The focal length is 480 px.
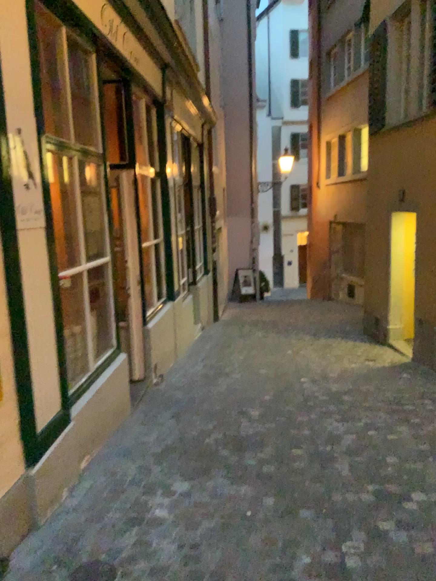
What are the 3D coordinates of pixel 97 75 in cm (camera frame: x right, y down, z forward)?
(-92, -161, 372)

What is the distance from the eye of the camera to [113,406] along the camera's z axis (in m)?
3.69

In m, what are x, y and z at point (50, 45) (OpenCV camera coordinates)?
(-0.87, -1.24, 2.51)

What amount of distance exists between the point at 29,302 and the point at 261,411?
248 centimetres

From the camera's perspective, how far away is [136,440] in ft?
11.4

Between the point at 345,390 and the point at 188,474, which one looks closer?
the point at 188,474

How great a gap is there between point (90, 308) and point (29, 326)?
1182mm

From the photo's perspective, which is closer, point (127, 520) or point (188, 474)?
point (127, 520)

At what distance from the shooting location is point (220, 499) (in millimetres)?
2621

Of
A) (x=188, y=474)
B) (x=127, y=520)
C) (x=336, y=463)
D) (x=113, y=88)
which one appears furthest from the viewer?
(x=113, y=88)

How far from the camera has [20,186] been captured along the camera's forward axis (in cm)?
217

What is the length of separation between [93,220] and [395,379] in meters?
3.40

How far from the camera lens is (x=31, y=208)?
7.46ft

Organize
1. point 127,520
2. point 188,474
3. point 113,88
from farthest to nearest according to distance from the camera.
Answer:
point 113,88 > point 188,474 > point 127,520

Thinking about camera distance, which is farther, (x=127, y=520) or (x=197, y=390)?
(x=197, y=390)

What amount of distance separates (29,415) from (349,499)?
1.75 metres

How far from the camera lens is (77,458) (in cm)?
284

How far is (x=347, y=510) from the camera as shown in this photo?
255 centimetres

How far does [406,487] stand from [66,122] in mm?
2819

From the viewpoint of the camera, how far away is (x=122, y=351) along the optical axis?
15.0 feet

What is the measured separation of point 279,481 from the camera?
2.87 metres

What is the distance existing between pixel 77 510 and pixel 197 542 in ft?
2.17

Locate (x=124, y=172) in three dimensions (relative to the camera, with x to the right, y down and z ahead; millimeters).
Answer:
(-904, -1095, 4750)
